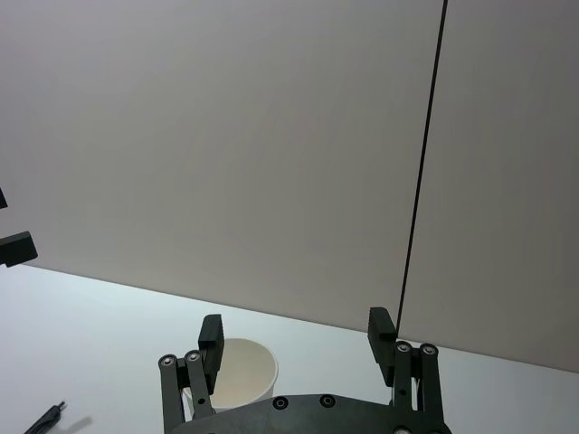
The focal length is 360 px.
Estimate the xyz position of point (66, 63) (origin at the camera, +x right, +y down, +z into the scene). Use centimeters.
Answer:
(-33.7, -23.5, 54.0)

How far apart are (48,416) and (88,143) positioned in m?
0.395

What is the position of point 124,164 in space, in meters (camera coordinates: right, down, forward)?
(-0.263, -0.087, 0.576)

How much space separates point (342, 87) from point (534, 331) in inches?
16.46

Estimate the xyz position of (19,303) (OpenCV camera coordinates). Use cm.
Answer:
(-44.7, 14.4, 59.0)

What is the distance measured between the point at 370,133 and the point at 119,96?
377 mm

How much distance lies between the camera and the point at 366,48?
0.424 m

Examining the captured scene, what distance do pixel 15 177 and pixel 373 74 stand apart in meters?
0.648

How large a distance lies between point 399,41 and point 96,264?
2.060 feet

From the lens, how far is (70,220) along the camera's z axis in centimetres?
64.8

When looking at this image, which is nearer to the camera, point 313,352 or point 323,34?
point 323,34

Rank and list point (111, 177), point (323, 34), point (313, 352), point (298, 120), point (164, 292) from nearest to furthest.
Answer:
point (323, 34) < point (298, 120) < point (313, 352) < point (111, 177) < point (164, 292)

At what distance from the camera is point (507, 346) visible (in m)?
0.500

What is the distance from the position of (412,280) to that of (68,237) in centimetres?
61.3

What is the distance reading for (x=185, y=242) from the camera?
59.7cm

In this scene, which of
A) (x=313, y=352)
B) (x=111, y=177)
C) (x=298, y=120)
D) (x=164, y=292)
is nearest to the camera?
(x=298, y=120)

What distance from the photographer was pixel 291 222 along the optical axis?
532 millimetres

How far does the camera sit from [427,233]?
1.573ft

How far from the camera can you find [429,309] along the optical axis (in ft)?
1.694

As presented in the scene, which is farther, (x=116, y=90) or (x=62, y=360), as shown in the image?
(x=116, y=90)

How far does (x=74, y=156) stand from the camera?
0.596 metres

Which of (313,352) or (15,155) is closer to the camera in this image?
(313,352)

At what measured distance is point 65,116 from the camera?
57.3cm
